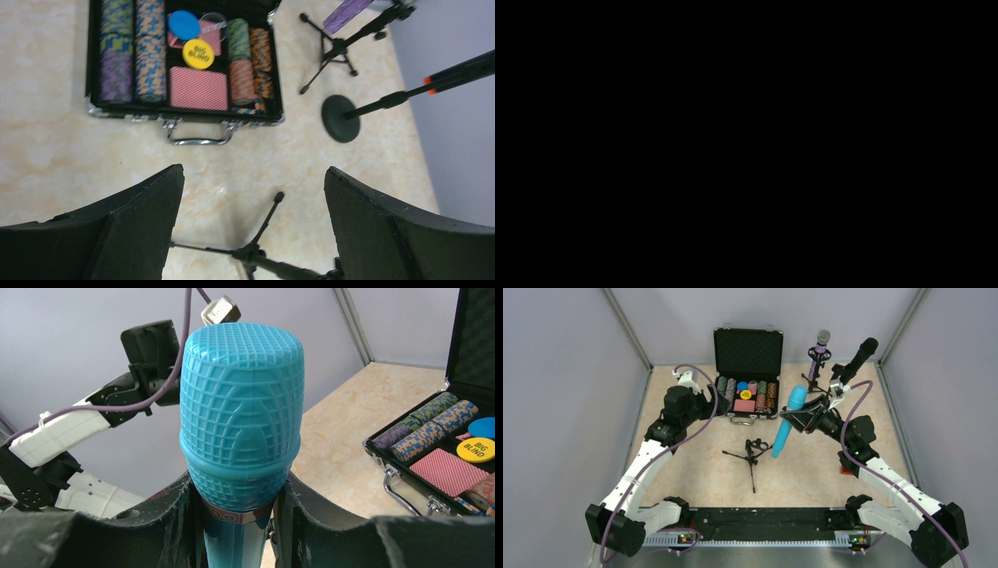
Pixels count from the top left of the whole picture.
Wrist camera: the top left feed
Operator: How far from the tips of my gripper is the round-base stand @ (340, 118)? [m] Just the number.
Robot: 0.448
